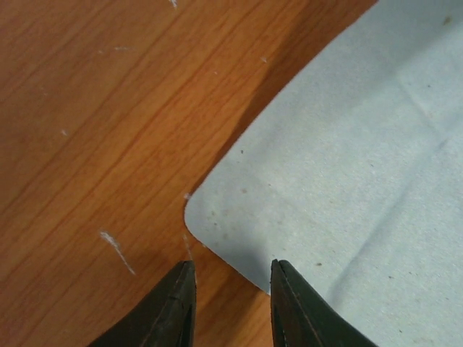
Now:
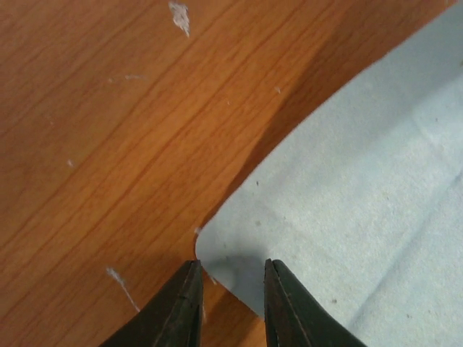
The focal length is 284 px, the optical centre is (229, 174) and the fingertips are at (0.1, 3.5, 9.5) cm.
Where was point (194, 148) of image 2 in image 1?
[183, 117]
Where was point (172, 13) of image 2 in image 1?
out of view
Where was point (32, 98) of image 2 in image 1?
[26, 70]
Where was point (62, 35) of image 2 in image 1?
[52, 8]
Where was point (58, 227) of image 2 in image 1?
[53, 194]
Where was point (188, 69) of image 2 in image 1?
[176, 39]
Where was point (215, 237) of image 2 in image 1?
[204, 205]
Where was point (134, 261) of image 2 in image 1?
[127, 225]
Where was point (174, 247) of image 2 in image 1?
[165, 213]
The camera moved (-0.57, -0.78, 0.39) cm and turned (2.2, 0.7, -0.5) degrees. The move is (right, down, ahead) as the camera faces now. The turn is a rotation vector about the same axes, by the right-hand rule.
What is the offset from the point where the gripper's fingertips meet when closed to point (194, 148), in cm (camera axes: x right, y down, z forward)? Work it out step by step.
In image 1: (183, 117)
Lens distortion: small
Without the rotation = (183, 117) rotated by (-2.2, -0.7, 0.5) degrees = (180, 128)
Shift in y = 128 - 148 = -20 px
Pixels from centre = 128 - 174 = -46 px
Depth = (focal length · move down - pixels from centre · move ahead) / shift = (284 · (-0.78) - (-46) · 0.39) / (-20) = (-221.52 - (-17.94)) / (-20) = -203.58 / (-20) = 10.2 cm
Right of the camera = (x - centre x) · depth / focal length = (194 - 229) · 10.2 / 284 = -1.3 cm
Down from the camera = (y - centre y) · depth / focal length = (148 - 174) · 10.2 / 284 = -0.9 cm
From the fingertips = (right, down, depth) - fingertips = (-1.3, -0.9, 10.2) - (0.1, 3.5, 9.5) = (-1.4, -4.4, 0.7) cm
Would the fingertips close on that exact spot? no
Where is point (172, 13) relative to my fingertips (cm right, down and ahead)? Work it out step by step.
In image 1: out of view, so can't triangulate
Depth ≈ 10.2 cm
Right of the camera = (x - centre x) · depth / focal length = (172 - 229) · 10.2 / 284 = -2.0 cm
Down from the camera = (y - centre y) · depth / focal length = (13 - 174) · 10.2 / 284 = -5.8 cm
From the fingertips = (right, down, depth) - fingertips = (-2.0, -5.8, 10.2) - (0.1, 3.5, 9.5) = (-2.1, -9.3, 0.7) cm
Would the fingertips close on that exact spot? no
